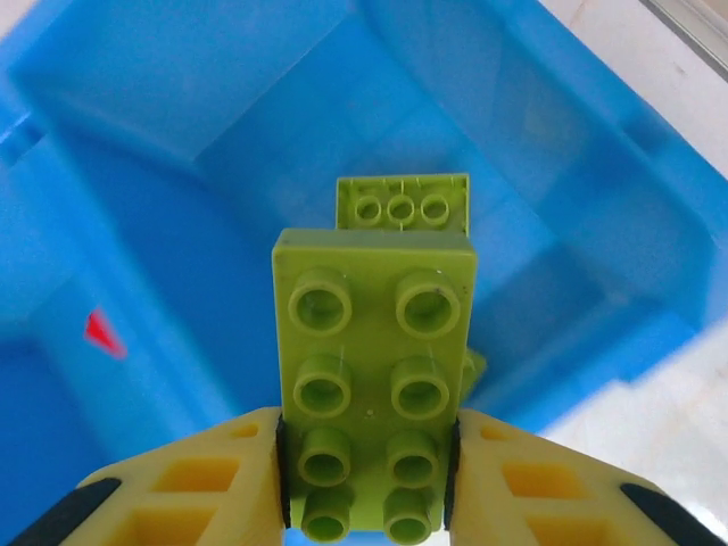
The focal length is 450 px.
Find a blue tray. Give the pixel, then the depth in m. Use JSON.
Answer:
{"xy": [172, 101], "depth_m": 0.218}

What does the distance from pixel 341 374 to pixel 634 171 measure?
103 mm

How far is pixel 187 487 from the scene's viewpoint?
0.071 metres

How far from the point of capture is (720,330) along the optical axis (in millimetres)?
204

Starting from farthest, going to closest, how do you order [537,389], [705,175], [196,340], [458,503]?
[537,389], [196,340], [705,175], [458,503]

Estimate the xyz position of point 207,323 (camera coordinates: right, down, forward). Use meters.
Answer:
(-0.053, 0.017, 0.154)

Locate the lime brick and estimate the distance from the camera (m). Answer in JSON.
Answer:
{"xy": [375, 340], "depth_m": 0.076}

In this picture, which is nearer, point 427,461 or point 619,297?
point 427,461

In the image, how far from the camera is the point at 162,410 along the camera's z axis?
0.140 metres

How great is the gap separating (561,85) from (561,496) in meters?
0.106

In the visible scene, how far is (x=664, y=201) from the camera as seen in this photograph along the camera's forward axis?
0.120 metres

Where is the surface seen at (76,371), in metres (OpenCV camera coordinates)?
(-0.177, 0.061, 0.275)

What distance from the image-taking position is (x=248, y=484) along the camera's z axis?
0.062 m

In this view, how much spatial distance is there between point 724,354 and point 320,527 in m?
0.210

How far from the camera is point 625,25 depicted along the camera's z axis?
0.728 ft

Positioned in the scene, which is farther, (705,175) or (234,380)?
(234,380)

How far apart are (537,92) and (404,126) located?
0.349ft

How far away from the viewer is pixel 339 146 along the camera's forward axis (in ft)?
0.810

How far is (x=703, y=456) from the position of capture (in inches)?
7.98
